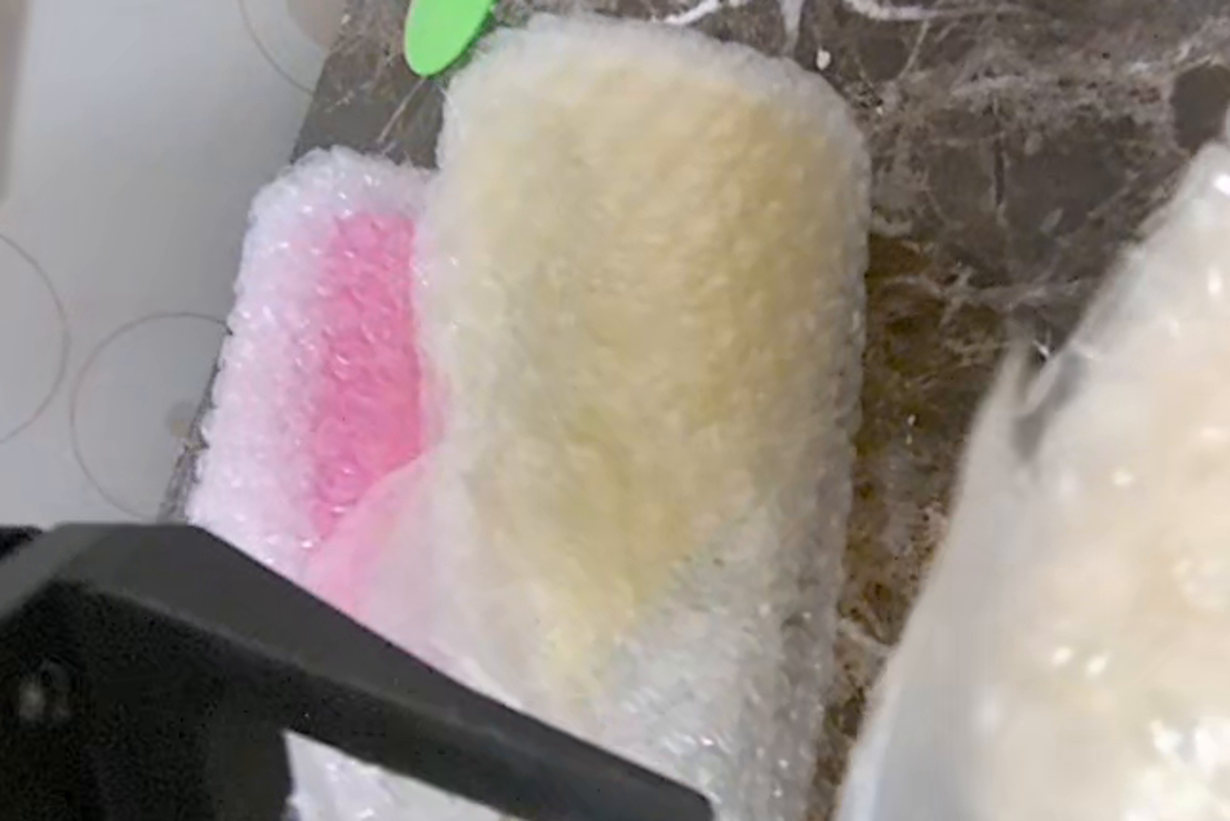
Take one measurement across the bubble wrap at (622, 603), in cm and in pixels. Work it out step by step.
Actual span ≈ 9.7 cm
Endpoints: (377, 549), (832, 649)
Span in pixels = √((832 - 377)² + (649 - 549)²) = 466 px
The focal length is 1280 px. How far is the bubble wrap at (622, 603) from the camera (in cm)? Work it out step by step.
Distance = focal length · actual span / span in pixels = 1280 · 9.7 / 466 = 26.6 cm
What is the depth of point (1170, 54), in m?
0.266
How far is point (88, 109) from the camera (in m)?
0.606
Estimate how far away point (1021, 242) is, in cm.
28.1
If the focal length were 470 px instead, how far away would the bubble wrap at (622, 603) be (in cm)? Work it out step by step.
Distance = focal length · actual span / span in pixels = 470 · 9.7 / 466 = 9.8 cm
